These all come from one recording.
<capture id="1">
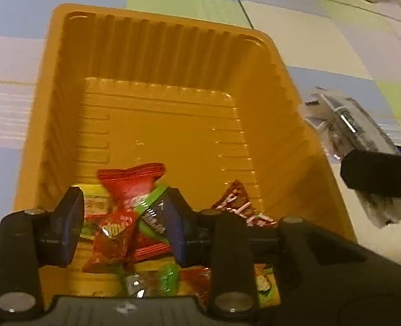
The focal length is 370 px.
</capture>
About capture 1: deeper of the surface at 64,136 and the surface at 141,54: The surface at 141,54
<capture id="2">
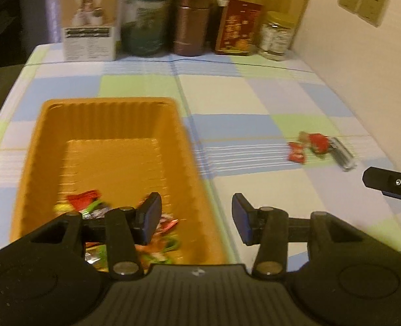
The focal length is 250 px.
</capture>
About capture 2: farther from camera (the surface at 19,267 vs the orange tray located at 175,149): The orange tray located at 175,149
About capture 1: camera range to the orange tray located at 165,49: 334 millimetres
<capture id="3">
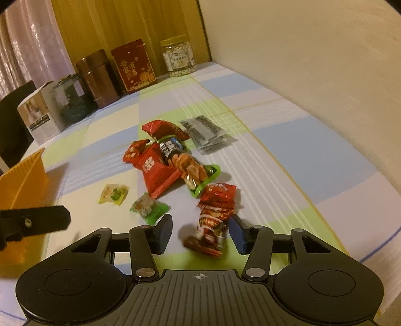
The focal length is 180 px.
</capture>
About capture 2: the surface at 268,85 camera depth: 584 millimetres
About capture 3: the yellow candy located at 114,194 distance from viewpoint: 225 millimetres
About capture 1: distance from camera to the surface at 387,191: 148 millimetres
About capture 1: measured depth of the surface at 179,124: 337 millimetres
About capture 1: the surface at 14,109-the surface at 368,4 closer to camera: The surface at 14,109
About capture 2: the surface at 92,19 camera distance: 438 millimetres
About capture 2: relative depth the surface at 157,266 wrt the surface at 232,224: -261 millimetres
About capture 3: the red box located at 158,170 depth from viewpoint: 213 millimetres
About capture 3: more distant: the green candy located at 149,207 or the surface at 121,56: The surface at 121,56
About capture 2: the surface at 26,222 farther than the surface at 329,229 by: 121 millimetres
